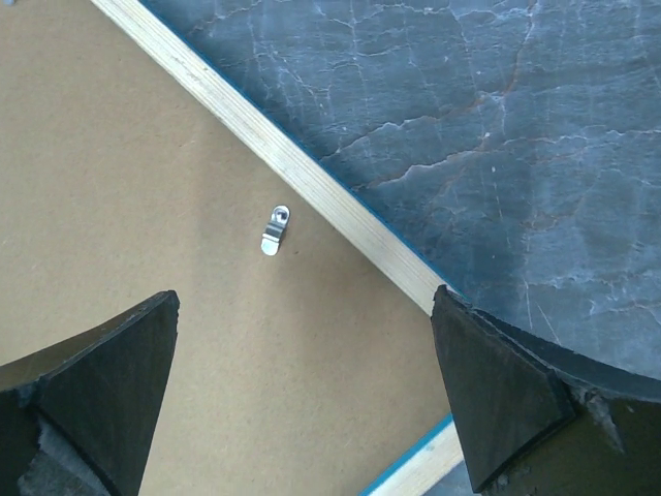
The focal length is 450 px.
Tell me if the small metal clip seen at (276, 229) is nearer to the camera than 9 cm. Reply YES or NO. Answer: NO
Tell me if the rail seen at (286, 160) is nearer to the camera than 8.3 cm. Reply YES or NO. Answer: NO
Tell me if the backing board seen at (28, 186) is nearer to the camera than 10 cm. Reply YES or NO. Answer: NO
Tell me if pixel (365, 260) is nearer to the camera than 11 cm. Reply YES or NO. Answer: NO
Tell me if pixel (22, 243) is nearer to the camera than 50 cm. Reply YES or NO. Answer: YES
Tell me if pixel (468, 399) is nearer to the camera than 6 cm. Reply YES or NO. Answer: NO
